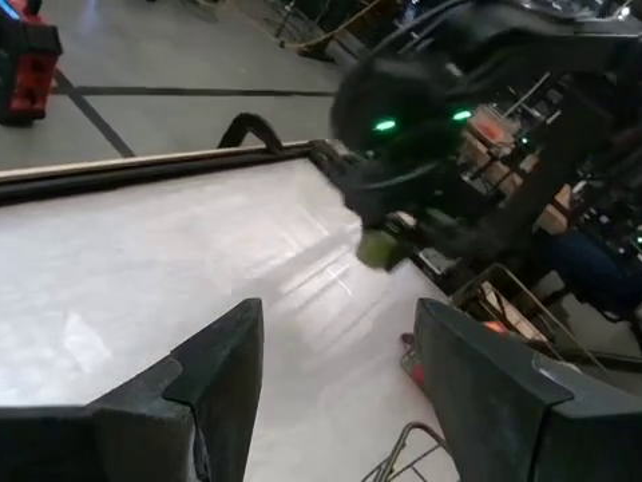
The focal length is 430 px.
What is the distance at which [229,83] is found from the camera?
307.4 cm

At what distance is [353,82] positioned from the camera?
38.5cm

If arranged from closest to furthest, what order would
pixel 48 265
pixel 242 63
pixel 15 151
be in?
pixel 48 265, pixel 15 151, pixel 242 63

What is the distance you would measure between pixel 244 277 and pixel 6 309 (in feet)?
0.785

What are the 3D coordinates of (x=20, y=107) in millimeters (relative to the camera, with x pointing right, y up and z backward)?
(-1118, 495, -1548)

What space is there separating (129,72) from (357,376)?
2456mm

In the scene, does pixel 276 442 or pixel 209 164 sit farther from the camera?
pixel 209 164

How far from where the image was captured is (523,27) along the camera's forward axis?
1.197ft

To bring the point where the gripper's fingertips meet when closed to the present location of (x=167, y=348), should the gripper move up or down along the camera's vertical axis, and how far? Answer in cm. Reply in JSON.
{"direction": "down", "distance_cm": 7.7}

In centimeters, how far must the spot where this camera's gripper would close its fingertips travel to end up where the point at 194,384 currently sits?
5.2

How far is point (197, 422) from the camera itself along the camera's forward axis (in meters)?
0.058

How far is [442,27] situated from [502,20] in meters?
0.049

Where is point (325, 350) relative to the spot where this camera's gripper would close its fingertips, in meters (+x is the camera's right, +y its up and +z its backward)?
(0.000, -0.105, -0.389)

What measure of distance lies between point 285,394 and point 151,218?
243 mm

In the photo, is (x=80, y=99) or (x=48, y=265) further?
(x=80, y=99)

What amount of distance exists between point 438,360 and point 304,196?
638 millimetres

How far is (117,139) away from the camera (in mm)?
1922

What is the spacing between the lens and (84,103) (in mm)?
1962

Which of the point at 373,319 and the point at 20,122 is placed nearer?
the point at 373,319

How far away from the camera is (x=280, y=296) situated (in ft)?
1.701

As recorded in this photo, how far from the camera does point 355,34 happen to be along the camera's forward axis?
4.522m

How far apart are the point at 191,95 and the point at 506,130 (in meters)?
1.822

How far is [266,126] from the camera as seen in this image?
717mm

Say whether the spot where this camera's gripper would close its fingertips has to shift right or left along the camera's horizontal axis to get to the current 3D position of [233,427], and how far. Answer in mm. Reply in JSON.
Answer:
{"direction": "left", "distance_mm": 20}

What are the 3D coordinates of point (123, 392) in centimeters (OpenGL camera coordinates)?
(-2.8, -2.2, -6.1)

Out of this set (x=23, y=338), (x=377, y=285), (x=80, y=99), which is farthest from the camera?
(x=80, y=99)

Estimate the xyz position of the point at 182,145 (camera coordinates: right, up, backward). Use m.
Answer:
(-0.711, 0.489, -2.189)
